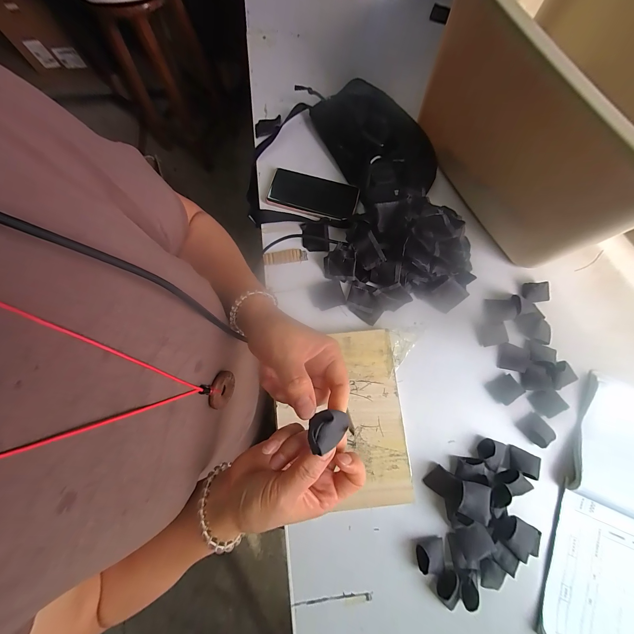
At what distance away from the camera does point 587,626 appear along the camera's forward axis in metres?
0.36

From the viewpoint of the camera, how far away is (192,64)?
1.28 m

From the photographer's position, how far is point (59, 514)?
0.16 metres

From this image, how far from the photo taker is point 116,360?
7.34 inches

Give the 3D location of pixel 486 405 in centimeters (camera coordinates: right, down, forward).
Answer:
(27.0, 14.1, 42.7)

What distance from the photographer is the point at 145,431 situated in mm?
199

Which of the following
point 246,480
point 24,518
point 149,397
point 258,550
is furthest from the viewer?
point 258,550

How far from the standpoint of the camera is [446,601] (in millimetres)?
360

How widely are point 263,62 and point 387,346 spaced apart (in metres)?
0.69

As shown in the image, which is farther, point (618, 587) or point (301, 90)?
point (301, 90)

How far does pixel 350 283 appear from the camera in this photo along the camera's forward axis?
46.3cm

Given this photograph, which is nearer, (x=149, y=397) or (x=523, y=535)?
(x=149, y=397)

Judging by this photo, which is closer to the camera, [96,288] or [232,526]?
[96,288]

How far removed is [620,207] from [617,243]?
0.894 feet

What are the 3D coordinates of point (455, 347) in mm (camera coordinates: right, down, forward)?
(232, 50, 449)

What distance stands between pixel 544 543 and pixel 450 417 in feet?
0.68

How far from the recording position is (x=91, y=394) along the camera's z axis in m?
0.18

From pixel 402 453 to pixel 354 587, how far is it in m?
0.19

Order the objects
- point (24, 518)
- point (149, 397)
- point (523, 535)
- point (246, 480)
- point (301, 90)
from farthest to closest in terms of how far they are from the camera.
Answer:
1. point (301, 90)
2. point (523, 535)
3. point (246, 480)
4. point (149, 397)
5. point (24, 518)

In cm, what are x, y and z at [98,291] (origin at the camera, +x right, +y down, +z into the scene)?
(-14.7, -1.7, 18.1)

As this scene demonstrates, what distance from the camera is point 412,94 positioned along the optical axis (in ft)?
2.36

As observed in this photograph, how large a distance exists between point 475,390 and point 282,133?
1.965 feet

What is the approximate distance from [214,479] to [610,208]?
1.782ft
